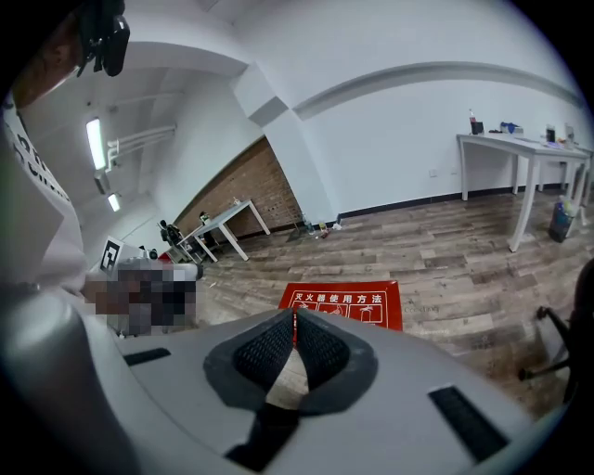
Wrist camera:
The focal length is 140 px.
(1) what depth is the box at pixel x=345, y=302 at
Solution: The camera is separated from the box at pixel x=345, y=302 by 0.350 metres.
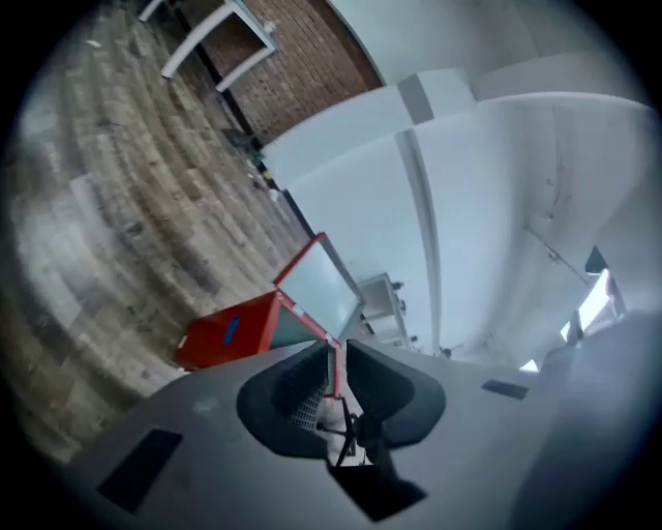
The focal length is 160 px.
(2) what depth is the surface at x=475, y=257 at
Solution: The camera is separated from the surface at x=475, y=257 by 1.587 metres.
